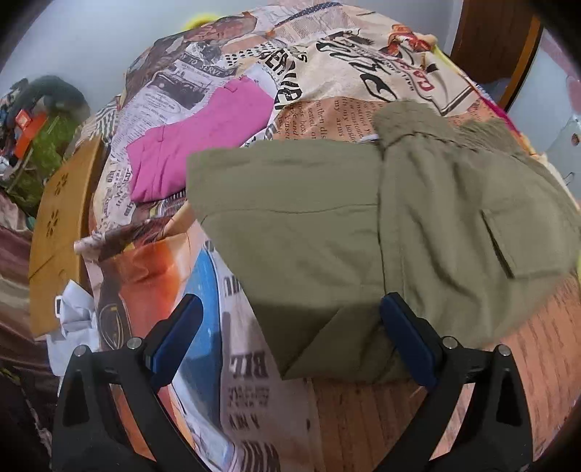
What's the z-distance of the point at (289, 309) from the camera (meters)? The depth is 0.111 m.
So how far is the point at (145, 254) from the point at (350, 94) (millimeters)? My estimate is 310 mm.
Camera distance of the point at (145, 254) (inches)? 8.5 in, roughly.
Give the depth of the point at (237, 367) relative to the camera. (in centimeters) Maybe 12.7 cm.
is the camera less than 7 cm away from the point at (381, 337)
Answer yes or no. No.
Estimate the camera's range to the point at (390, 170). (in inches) Around 5.5 in.
